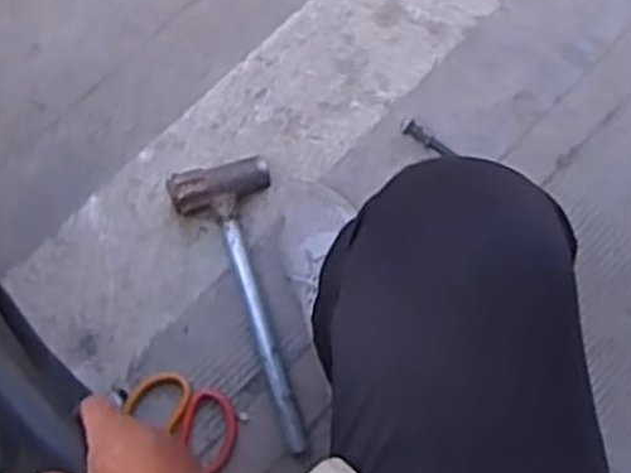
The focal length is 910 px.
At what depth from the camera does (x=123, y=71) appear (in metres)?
0.950

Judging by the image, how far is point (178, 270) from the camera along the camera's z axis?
90.9 centimetres

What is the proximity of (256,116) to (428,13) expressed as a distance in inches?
8.66

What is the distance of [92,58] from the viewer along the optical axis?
95.1cm

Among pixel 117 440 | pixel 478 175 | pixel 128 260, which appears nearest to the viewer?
pixel 478 175

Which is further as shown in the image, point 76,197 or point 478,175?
point 76,197

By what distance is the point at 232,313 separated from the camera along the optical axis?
2.941ft

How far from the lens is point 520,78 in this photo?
0.966m

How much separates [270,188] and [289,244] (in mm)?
64

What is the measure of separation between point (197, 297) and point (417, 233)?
0.466 meters

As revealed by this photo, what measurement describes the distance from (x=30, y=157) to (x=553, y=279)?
2.111ft

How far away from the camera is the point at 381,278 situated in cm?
48.1

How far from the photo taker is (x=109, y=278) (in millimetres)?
904

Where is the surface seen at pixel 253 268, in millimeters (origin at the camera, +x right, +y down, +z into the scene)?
(-62, 31, 901)

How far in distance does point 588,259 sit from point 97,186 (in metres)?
0.503

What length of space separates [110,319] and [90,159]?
16.6 cm

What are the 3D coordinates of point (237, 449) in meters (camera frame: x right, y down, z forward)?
(-0.074, 0.204, 0.870)

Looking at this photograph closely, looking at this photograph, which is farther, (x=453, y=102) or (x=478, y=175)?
(x=453, y=102)

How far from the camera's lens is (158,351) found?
89.7cm

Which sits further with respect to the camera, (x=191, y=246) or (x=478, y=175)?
(x=191, y=246)

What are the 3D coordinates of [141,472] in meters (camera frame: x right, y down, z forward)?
(-0.098, 0.133, 0.515)

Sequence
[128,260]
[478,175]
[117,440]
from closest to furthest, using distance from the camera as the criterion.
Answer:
[478,175] → [117,440] → [128,260]

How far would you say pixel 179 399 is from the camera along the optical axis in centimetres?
87.3
